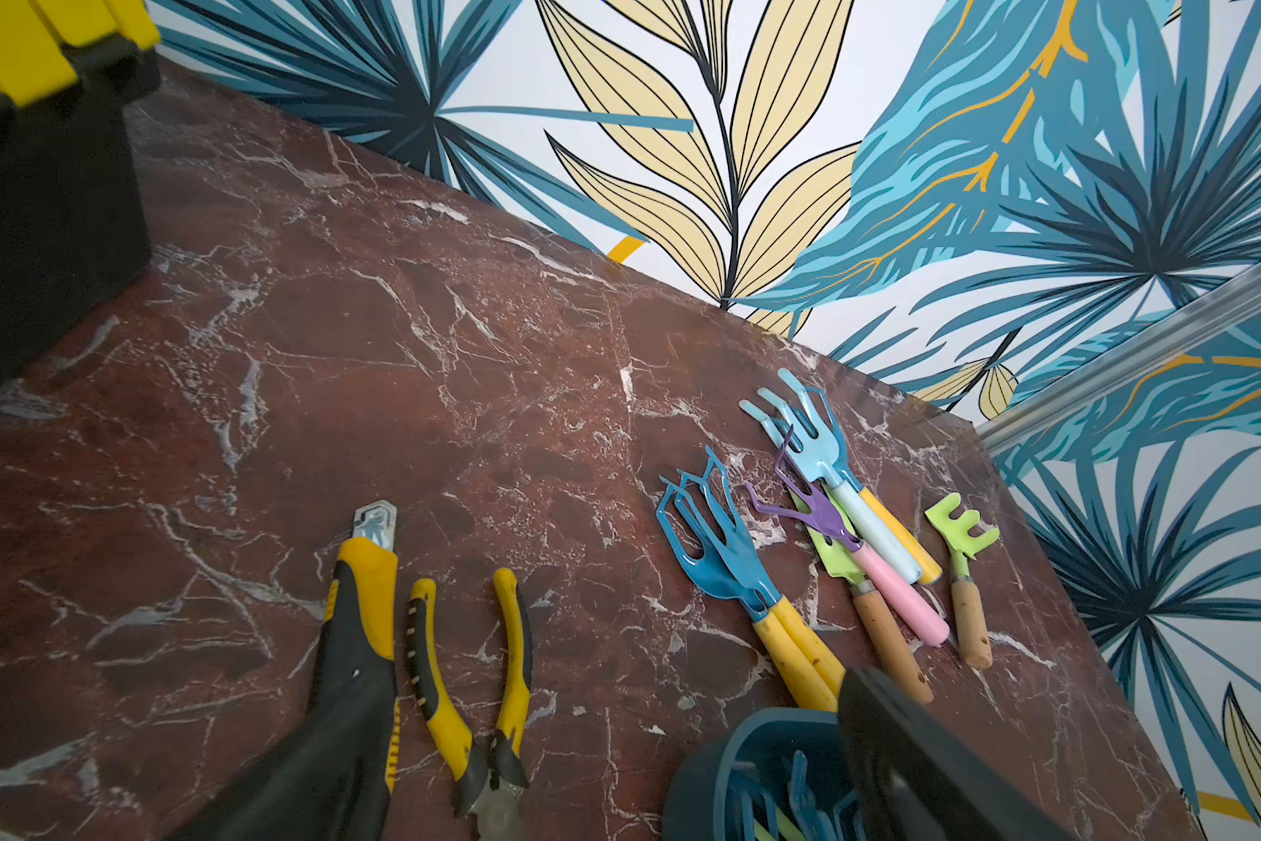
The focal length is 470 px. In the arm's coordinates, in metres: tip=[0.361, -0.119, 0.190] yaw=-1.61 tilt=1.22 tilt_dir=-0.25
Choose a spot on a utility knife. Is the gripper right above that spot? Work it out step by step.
Utility knife: pixel (368, 587)
Where the gripper would land: (420, 776)
Gap right in the image: about -0.046 m
Gap up in the image: about 0.066 m
Image right, in the arm's axes = (cos(yaw), sin(yaw)) = (cos(-1.61), sin(-1.61)) = (-0.039, -0.999)
Image up, in the arm's axes = (-sin(yaw), cos(yaw)) = (0.999, -0.039)
Move = gap right * image right + gap up * image up = -0.046 * (-0.039, -0.999) + 0.066 * (0.999, -0.039) = (0.068, 0.043) m
Goal = tip + move = (0.361, -0.119) + (0.068, 0.043) = (0.429, -0.076) m
Length of the move = sqrt(0.068^2 + 0.043^2) = 0.080 m
Lined up (within 0.02 m)? 0.080 >= 0.02, so no
